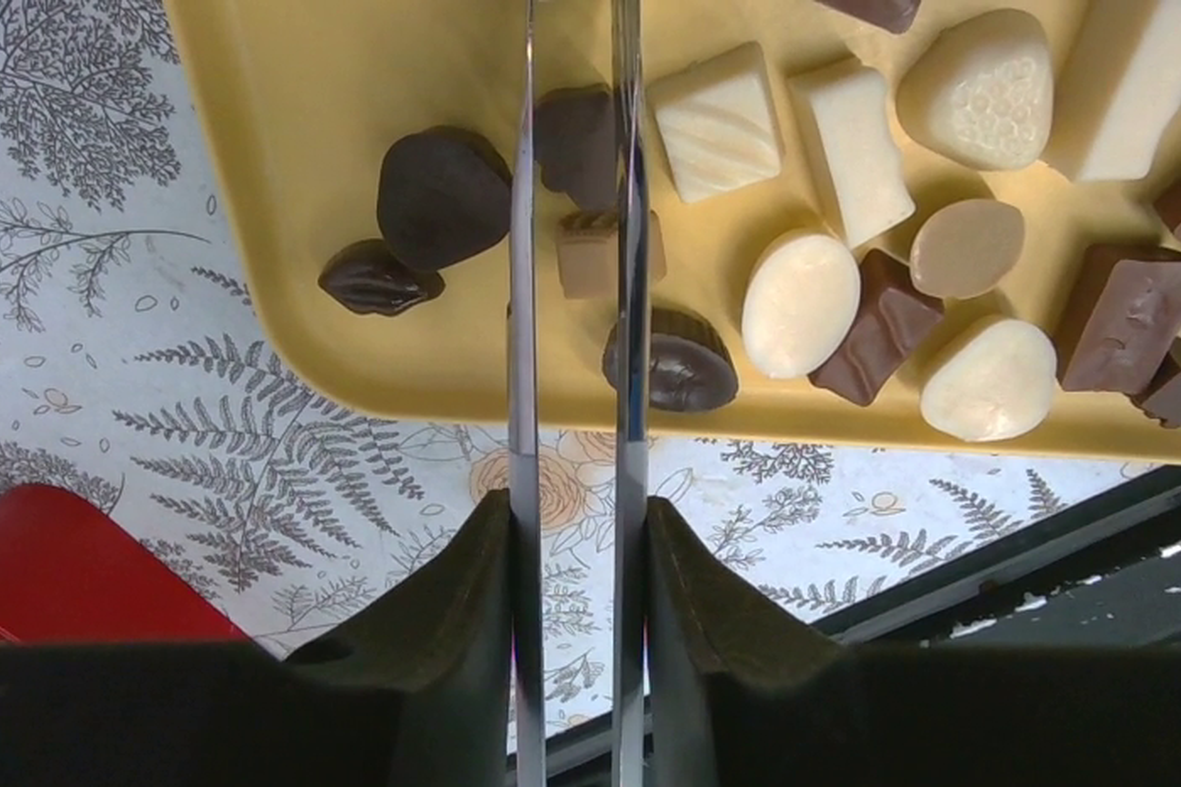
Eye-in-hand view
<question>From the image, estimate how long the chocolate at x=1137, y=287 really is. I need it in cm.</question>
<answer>about 4 cm</answer>
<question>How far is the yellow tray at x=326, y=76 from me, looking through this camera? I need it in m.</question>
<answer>about 0.17 m</answer>
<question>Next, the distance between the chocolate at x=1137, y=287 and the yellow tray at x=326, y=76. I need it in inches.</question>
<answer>about 8 in</answer>
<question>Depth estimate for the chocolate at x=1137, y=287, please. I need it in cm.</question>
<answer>about 17 cm</answer>
